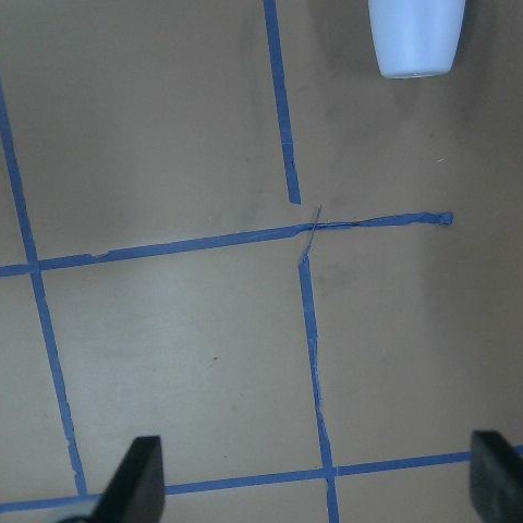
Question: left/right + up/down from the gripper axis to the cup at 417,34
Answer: 0.087 m right and 0.199 m up

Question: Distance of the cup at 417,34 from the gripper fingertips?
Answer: approx 0.310 m

